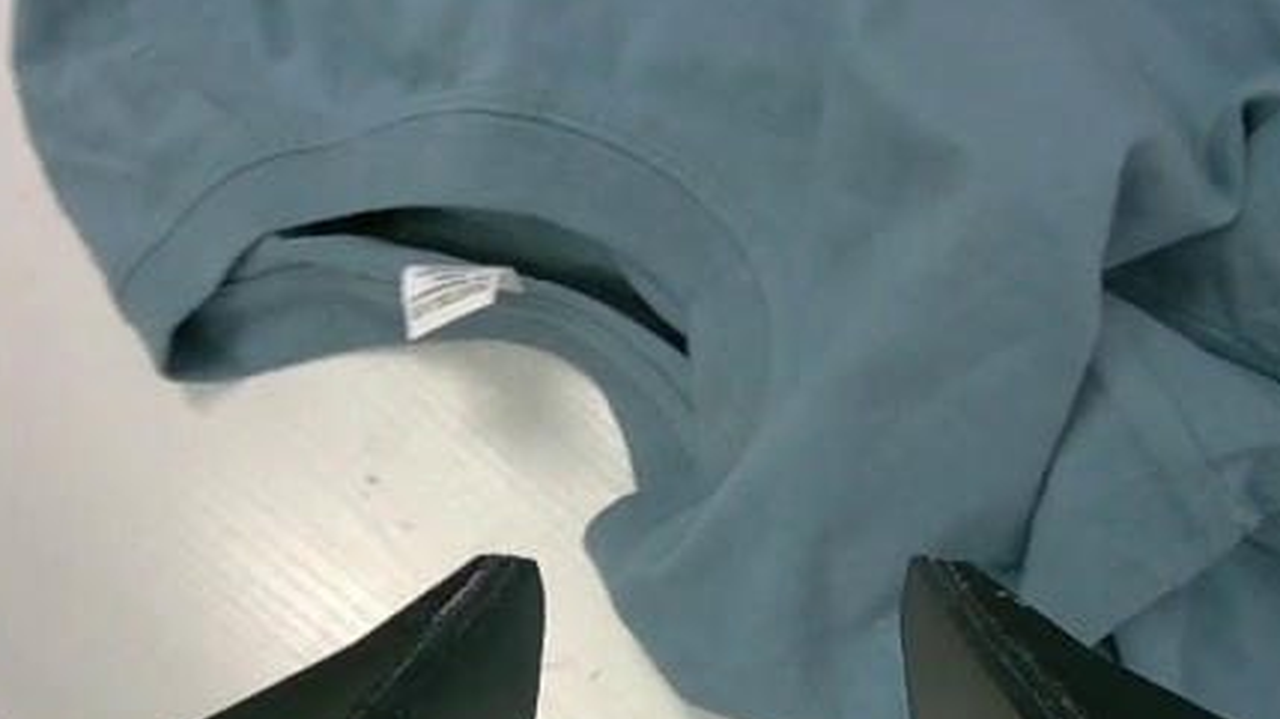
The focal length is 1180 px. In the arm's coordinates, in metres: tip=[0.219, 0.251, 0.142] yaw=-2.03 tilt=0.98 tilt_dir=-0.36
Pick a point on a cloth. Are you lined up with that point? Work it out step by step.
Cloth: pixel (878, 73)
Going straight down, the gripper lands at: (795, 573)
Offset right in the image ≈ 0.021 m
Offset up in the image ≈ 0.094 m
Image right, in the arm's axes = (cos(yaw), sin(yaw)) = (cos(-2.03), sin(-2.03)) = (-0.443, -0.896)
Image up, in the arm's axes = (-sin(yaw), cos(yaw)) = (0.896, -0.443)
Move = offset right × image right + offset up × image up = 0.021 × (-0.443, -0.896) + 0.094 × (0.896, -0.443) = (0.075, -0.060) m
Target = tip + move = (0.219, 0.251) + (0.075, -0.060) = (0.294, 0.191) m
Distance to move = √(0.075² + (-0.060)²) = 0.096 m
Lined up (within 0.02 m)? 0.096 ≥ 0.02, so no
